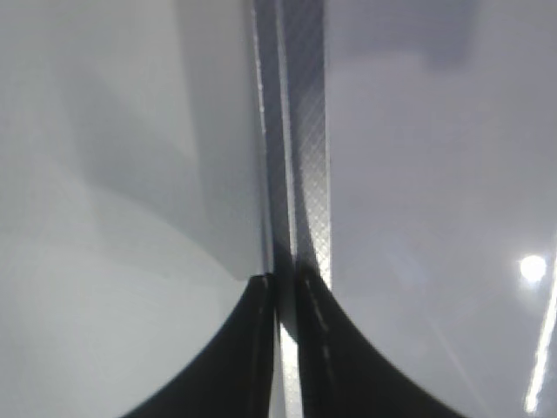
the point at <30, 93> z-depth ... 0.09 metres
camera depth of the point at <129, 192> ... 0.10 metres
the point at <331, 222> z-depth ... 0.10 metres
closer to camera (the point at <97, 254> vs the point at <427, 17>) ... the point at <427, 17>
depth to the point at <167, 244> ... 0.11 metres
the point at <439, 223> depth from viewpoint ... 0.11 metres
